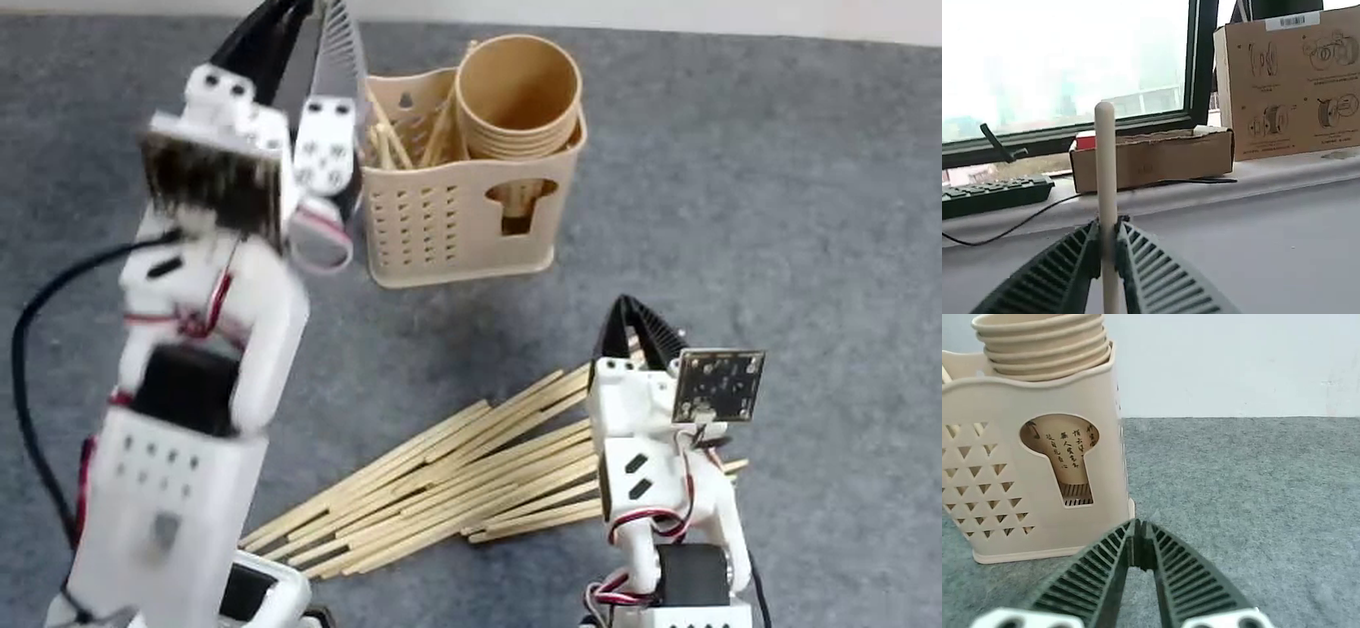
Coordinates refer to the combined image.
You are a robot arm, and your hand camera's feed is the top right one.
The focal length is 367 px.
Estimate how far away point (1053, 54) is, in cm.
73.8
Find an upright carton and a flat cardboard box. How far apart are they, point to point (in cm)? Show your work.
Upright carton: at (1297, 79), depth ≈ 48.3 cm
Flat cardboard box: at (1163, 160), depth ≈ 41.1 cm
Difference across the image ≈ 21.4 cm
Depth difference = 48.3 - 41.1 = 7.2 cm
Straight-line distance = √(difference across the image² + depth difference²) = √(21.4² + 7.2²) = 22.6 cm
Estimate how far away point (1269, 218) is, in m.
0.476
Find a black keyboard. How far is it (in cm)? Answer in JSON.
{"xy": [951, 196], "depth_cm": 39.6}
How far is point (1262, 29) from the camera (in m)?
0.472
